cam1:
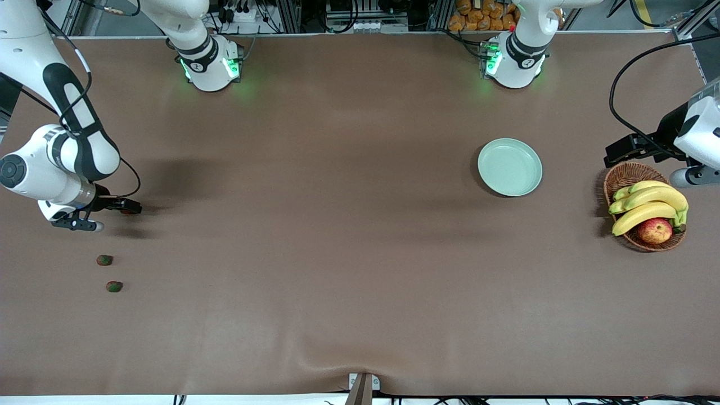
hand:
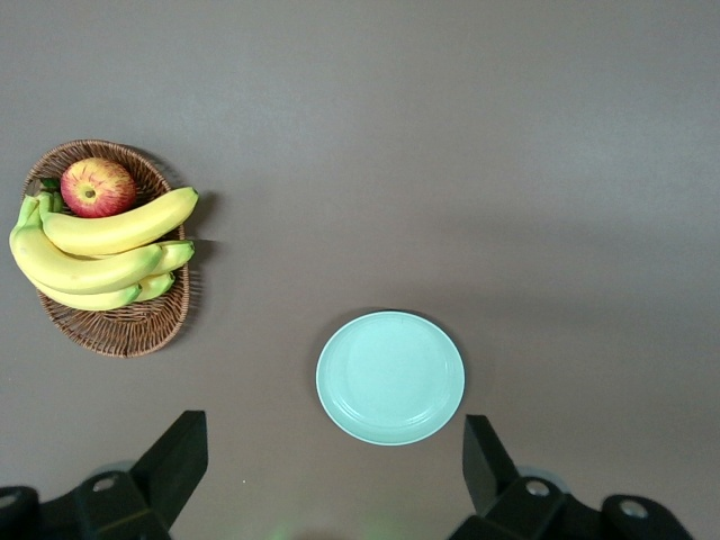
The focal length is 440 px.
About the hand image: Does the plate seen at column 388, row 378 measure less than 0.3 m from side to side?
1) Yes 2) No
1
